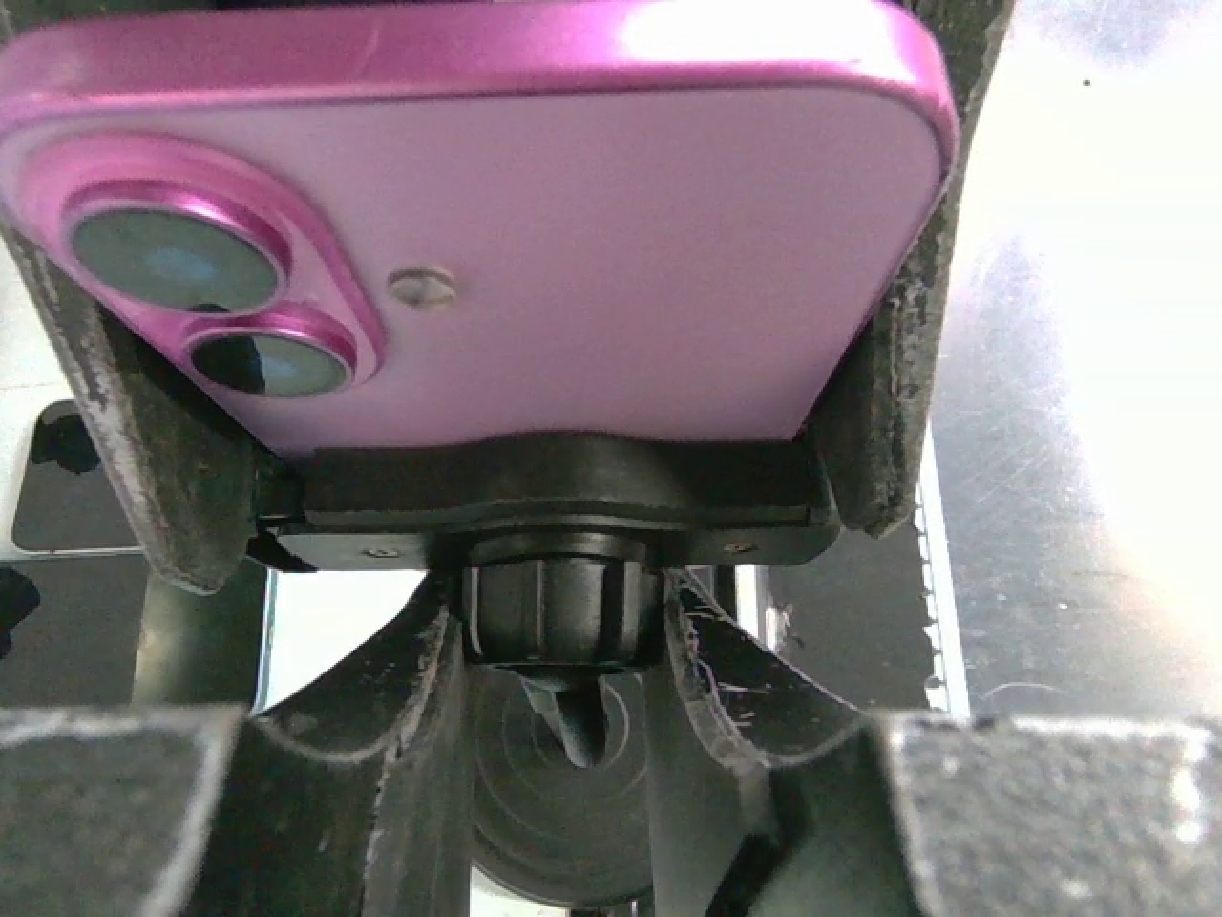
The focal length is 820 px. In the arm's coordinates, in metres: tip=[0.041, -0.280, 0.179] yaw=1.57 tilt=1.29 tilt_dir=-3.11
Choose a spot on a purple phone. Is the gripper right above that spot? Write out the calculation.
Purple phone: at (459, 220)
Spot straight below the gripper: (572, 558)
Offset right in the picture ≈ 0.002 m
Offset up in the picture ≈ -0.001 m
Picture right, in the arm's axes = (cos(yaw), sin(yaw)) = (cos(1.57), sin(1.57)) = (0.001, 1.000)
Picture up, in the arm's axes = (-sin(yaw), cos(yaw)) = (-1.000, 0.001)
Move = offset right × picture right + offset up × picture up = 0.002 × (0.001, 1.000) + (-0.001) × (-1.000, 0.001) = (0.001, 0.002) m
New position = tip + move = (0.041, -0.280) + (0.001, 0.002) = (0.042, -0.278) m
Distance to move = √(0.001² + 0.002²) = 0.002 m
Lined up (within 0.02 m)? 0.002 < 0.02, so yes
